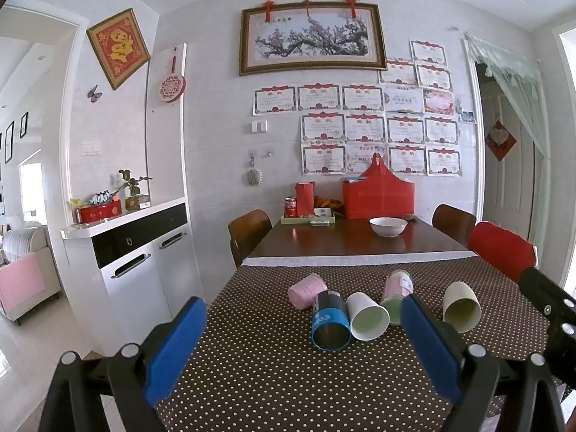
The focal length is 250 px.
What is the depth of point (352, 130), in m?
1.474
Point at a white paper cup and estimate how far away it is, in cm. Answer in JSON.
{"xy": [368, 318], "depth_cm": 42.1}
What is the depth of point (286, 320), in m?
0.496
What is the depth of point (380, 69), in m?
1.332
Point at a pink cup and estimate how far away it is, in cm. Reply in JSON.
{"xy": [303, 293], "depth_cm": 51.7}
